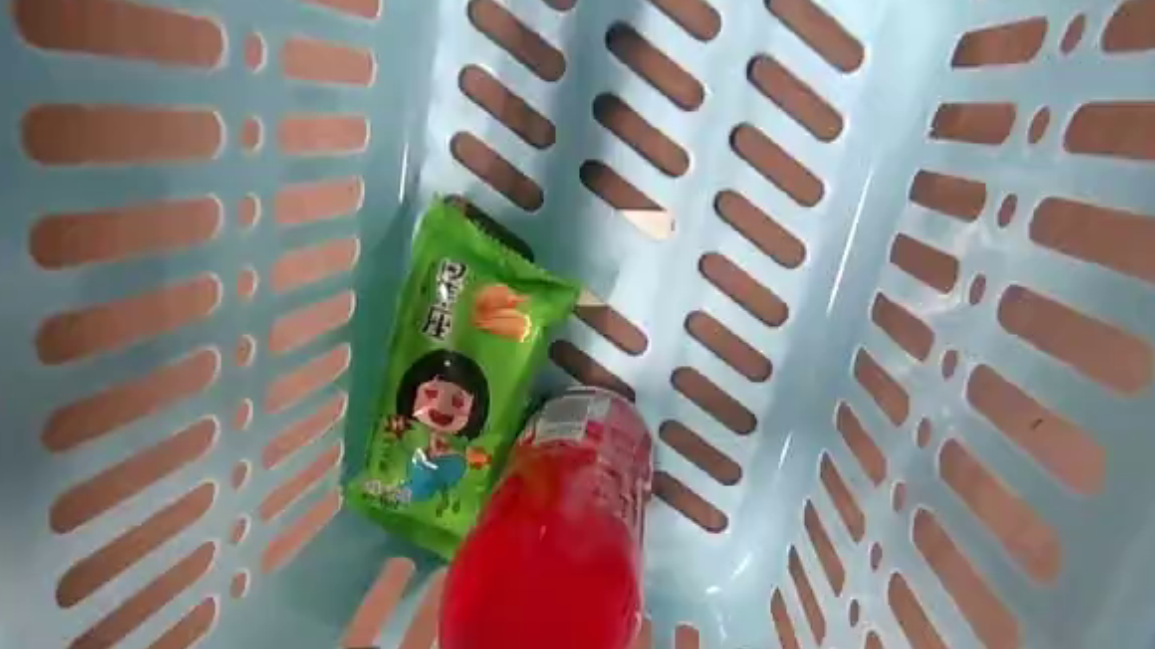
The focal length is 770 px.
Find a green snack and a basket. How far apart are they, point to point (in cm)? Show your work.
Green snack: pixel (480, 309), depth ≈ 25.6 cm
Basket: pixel (885, 190), depth ≈ 25.5 cm
Difference across the image ≈ 14.0 cm
Depth difference = 25.6 - 25.5 = 0.1 cm
Distance = √(difference across the image² + depth difference²) = √(14.0² + 0.1²) = 14.0 cm
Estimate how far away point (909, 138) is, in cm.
24.6
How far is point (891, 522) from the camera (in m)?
0.213
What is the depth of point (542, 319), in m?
0.257
